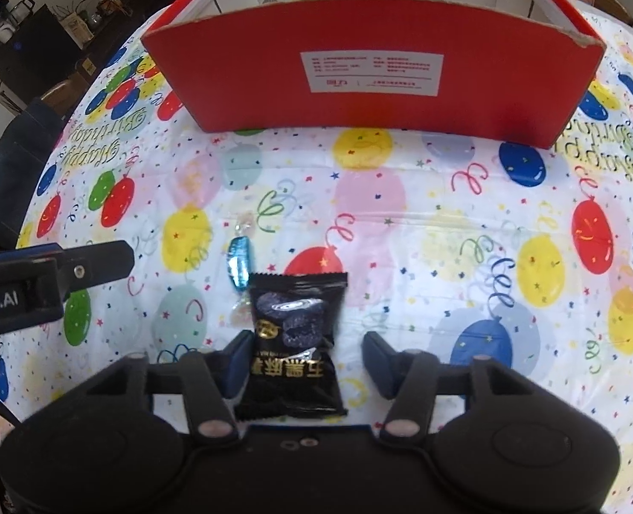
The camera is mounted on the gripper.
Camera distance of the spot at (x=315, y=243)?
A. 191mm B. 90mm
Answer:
A. 191mm
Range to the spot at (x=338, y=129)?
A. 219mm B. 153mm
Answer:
A. 219mm
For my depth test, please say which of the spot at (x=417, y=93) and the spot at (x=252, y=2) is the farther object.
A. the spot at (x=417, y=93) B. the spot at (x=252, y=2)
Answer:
B. the spot at (x=252, y=2)
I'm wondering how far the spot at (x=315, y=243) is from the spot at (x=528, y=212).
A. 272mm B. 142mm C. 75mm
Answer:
B. 142mm
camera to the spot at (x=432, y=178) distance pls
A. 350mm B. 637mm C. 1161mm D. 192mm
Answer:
D. 192mm
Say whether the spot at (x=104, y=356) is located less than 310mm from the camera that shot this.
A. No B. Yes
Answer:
B. Yes
